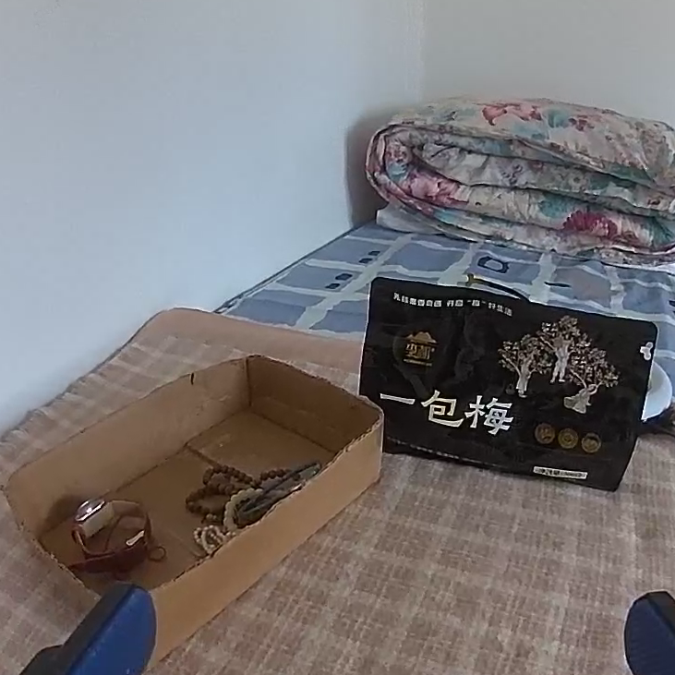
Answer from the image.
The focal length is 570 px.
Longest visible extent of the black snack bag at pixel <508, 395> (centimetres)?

23.9

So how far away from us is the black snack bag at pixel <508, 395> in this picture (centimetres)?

46.1

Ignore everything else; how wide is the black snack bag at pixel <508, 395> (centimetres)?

14.8

